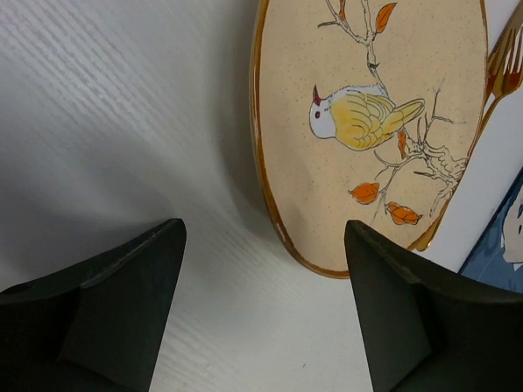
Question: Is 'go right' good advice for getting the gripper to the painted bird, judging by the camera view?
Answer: Yes.

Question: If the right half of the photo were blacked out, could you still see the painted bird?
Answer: No.

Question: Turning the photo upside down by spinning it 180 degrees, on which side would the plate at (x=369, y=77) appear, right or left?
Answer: Left.

